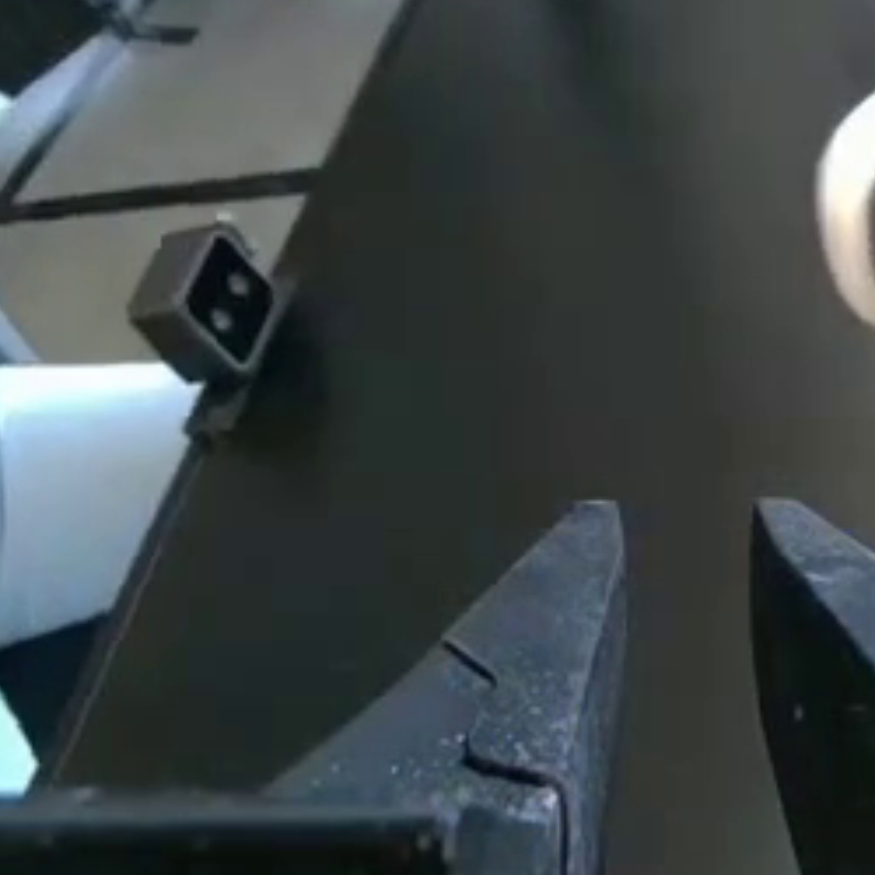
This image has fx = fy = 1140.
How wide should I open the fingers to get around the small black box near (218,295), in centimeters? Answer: approx. 5.2 cm
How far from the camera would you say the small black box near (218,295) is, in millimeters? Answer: approx. 434 mm
